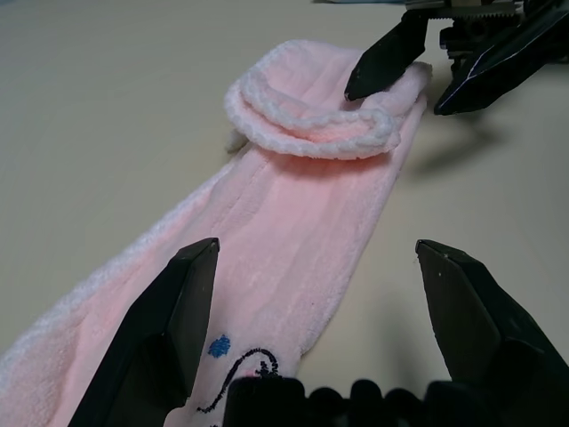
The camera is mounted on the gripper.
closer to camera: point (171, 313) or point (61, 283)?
point (171, 313)
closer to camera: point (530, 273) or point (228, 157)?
point (530, 273)
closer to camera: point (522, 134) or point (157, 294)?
point (157, 294)
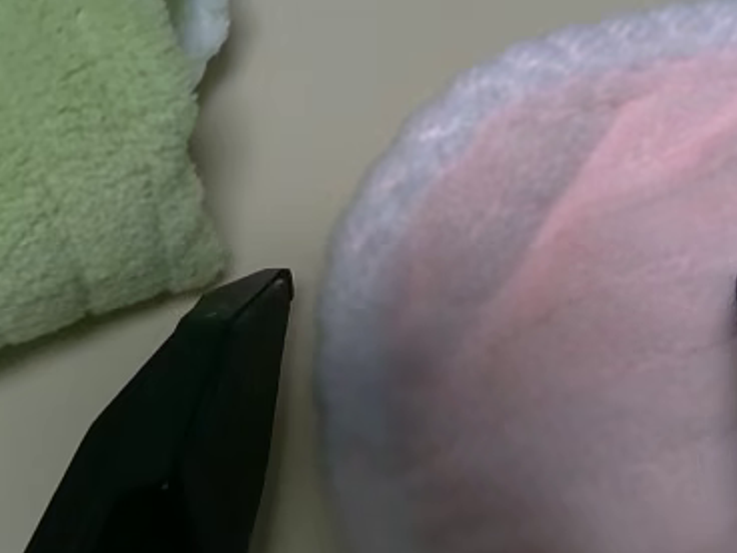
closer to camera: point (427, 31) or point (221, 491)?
point (221, 491)
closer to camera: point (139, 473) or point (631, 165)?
point (139, 473)
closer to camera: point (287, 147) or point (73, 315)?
point (73, 315)
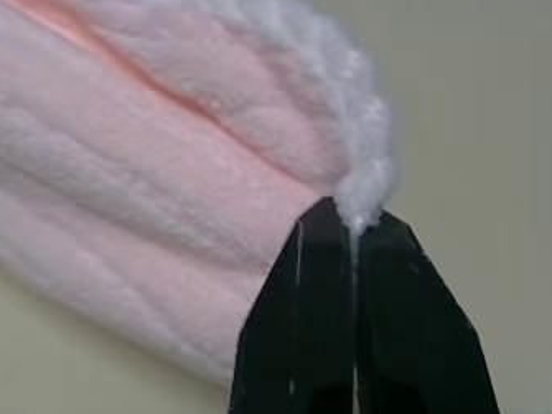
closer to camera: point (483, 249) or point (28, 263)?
point (28, 263)
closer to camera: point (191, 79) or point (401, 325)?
point (401, 325)
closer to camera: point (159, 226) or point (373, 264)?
point (373, 264)
